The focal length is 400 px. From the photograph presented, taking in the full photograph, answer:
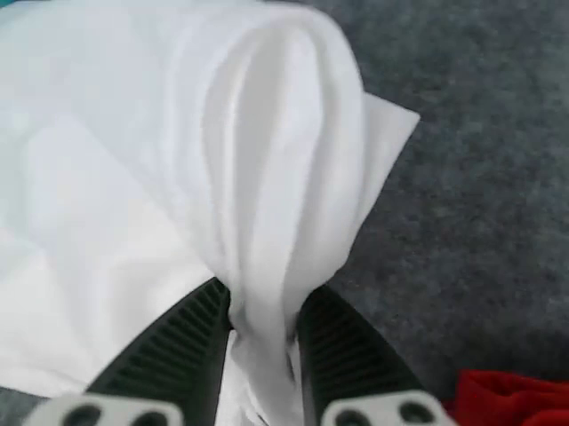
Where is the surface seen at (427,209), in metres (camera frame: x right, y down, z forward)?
(0.064, -0.002, 0.193)

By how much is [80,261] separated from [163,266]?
0.033 metres

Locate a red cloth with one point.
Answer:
(516,402)

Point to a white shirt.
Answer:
(177, 150)

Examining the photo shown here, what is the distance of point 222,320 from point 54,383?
11.1 cm

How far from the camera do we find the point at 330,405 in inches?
3.15

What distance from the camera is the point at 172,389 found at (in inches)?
3.21

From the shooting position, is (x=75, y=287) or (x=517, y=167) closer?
(x=75, y=287)

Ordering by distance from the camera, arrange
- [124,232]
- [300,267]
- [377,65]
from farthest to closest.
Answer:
[377,65] → [124,232] → [300,267]

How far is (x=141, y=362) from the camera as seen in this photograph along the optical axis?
8.6 centimetres

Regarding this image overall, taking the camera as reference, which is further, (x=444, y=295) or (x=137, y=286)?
(x=444, y=295)

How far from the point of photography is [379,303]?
0.195 meters

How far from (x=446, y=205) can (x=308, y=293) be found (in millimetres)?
100

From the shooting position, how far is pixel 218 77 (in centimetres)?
13.4

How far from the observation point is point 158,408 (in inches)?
2.84

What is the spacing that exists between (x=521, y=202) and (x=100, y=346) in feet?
0.653

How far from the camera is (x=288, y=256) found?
127 mm

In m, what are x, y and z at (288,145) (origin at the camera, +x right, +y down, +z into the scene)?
(-0.002, -0.022, 0.131)

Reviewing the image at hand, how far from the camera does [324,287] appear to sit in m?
0.123
